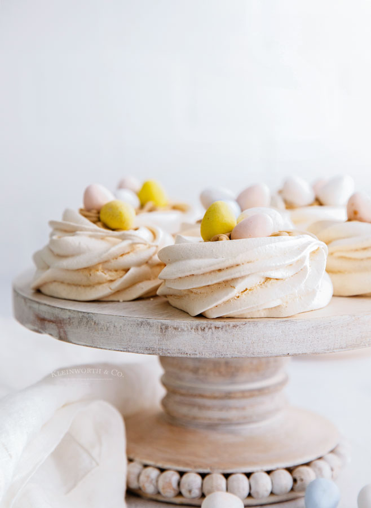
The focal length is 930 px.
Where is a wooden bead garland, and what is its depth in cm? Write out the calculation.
Location: (233, 481)
Endpoints: (128, 486), (336, 474)
Size in pixels = √((336 - 128)² + (486 - 474)²) = 208 px
Real size ≈ 13.6 cm
Depth = focal length × real size / size in pixels = 930 × 13.6 / 208 = 60.8 cm
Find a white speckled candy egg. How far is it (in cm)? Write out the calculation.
Location: (268, 211)
Endpoints: (243, 211), (291, 226)
Size in pixels = √((291 - 243)² + (226 - 211)²) = 50 px
Real size ≈ 3.1 cm
Depth = focal length × real size / size in pixels = 930 × 3.1 / 50 = 57.7 cm
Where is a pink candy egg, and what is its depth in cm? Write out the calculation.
Location: (253, 227)
Endpoints: (230, 234), (272, 222)
Size in pixels = √((272 - 230)² + (234 - 222)²) = 44 px
Real size ≈ 2.5 cm
Depth = focal length × real size / size in pixels = 930 × 2.5 / 44 = 52.8 cm
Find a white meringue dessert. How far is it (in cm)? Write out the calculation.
Location: (247, 274)
Endpoints: (159, 277), (325, 272)
Size in pixels = √((325 - 159)² + (277 - 272)²) = 166 px
Real size ≈ 9.5 cm
Depth = focal length × real size / size in pixels = 930 × 9.5 / 166 = 53.2 cm
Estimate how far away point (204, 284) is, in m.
0.53
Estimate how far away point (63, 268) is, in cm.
59.3
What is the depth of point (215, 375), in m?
0.64
